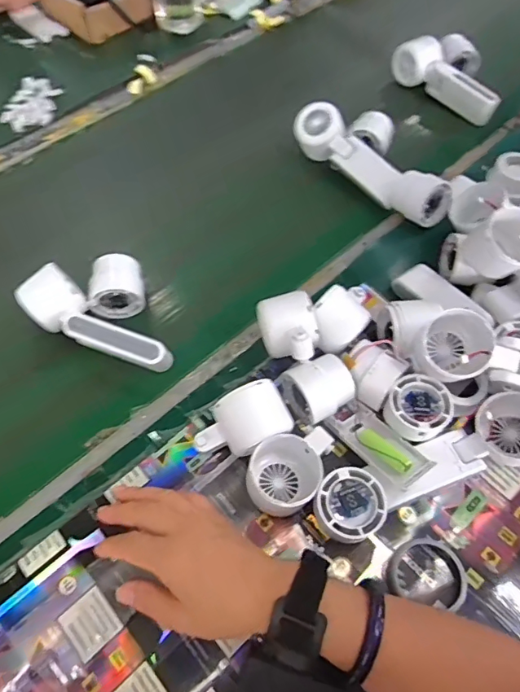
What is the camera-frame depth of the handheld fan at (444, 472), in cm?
41.1
